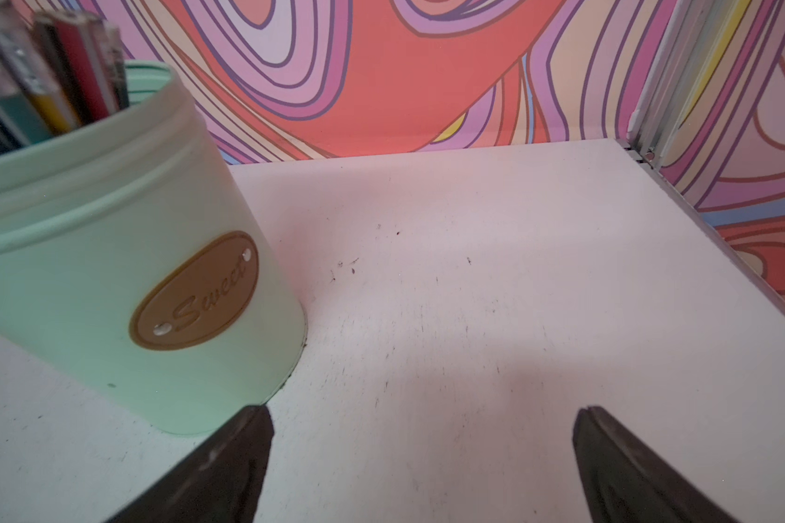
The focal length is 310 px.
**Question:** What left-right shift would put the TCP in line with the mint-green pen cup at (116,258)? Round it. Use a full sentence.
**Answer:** The sideways correction needed to align the end effector with the mint-green pen cup at (116,258) is 4 in to the left.

